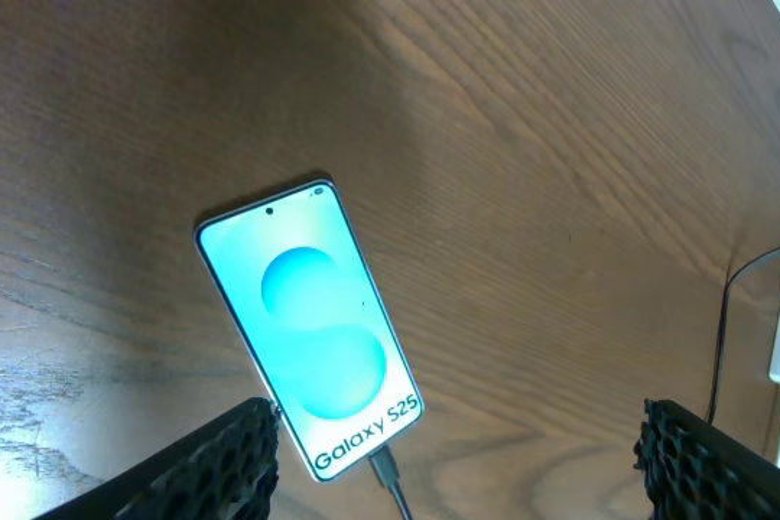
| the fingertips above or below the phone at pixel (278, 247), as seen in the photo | below |
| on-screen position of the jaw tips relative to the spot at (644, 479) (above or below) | above |
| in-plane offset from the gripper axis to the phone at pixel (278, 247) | left 3.3 inches and down 0.8 inches |
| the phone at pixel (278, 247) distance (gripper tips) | 6.3 inches |
